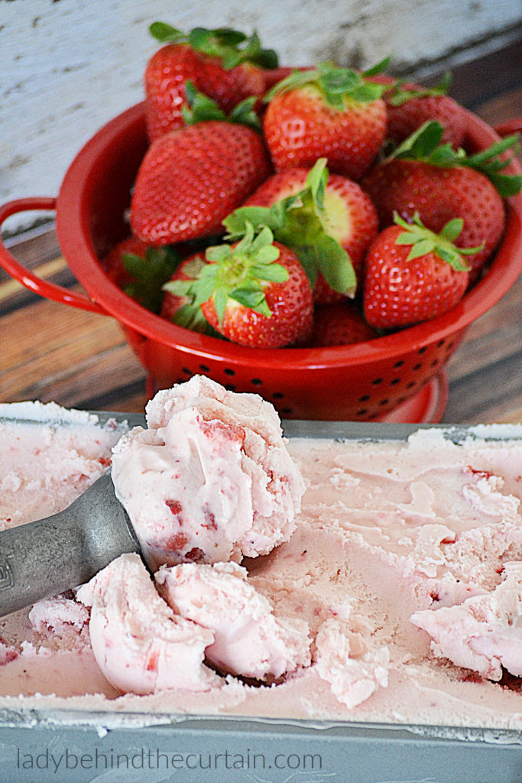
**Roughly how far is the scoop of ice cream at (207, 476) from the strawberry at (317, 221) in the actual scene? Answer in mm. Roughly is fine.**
about 107 mm

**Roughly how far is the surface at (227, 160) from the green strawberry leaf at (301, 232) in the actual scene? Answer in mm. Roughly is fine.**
about 42 mm

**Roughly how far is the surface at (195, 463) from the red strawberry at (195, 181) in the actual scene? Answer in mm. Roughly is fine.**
about 121 mm

